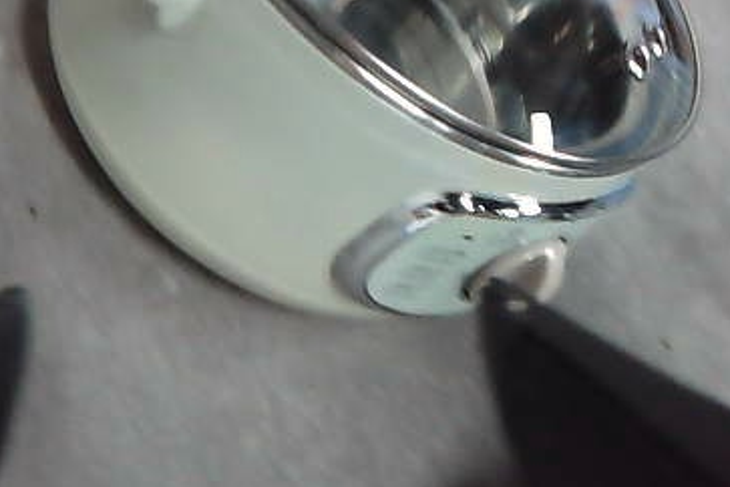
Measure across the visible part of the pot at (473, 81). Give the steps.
True span ≈ 25.6 cm
Opposite edges: (49, 4), (676, 4)
Apparent span = 676 - 49 = 627 px
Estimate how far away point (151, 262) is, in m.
0.363
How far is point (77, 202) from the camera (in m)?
0.361
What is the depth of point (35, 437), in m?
0.303
